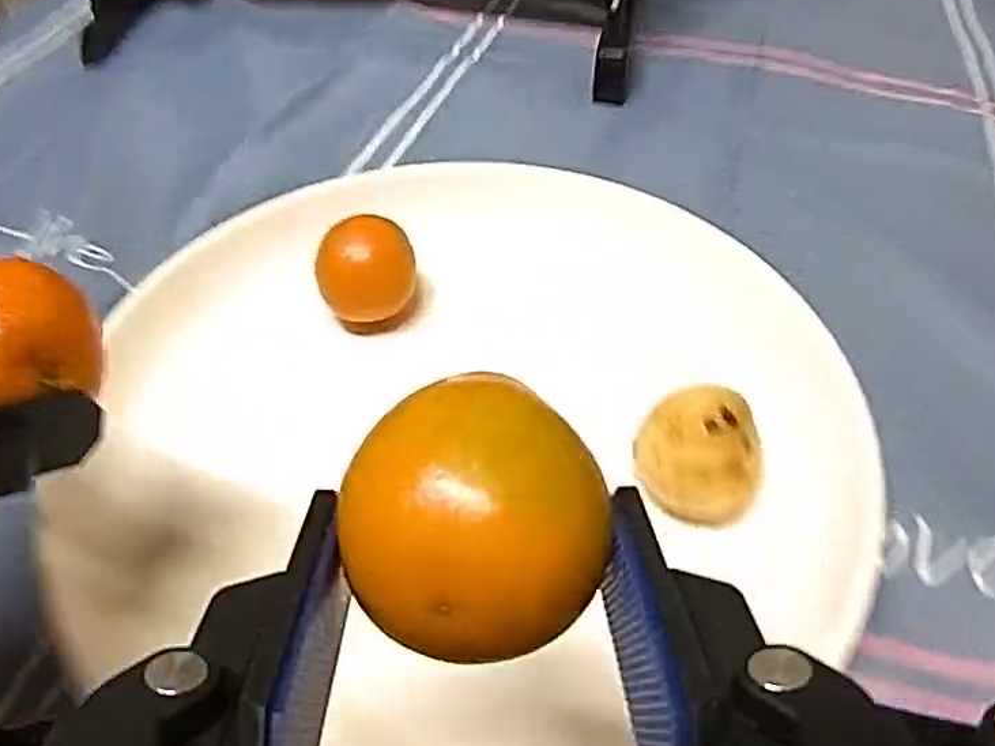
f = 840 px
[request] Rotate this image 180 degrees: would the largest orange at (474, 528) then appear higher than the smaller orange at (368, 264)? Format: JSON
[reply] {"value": "yes"}
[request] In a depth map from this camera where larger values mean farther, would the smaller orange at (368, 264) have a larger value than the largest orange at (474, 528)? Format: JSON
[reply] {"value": "yes"}
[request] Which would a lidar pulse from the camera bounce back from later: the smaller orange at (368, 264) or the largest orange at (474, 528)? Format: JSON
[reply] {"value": "the smaller orange"}
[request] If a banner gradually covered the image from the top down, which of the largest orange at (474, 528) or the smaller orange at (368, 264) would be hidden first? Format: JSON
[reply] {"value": "the smaller orange"}
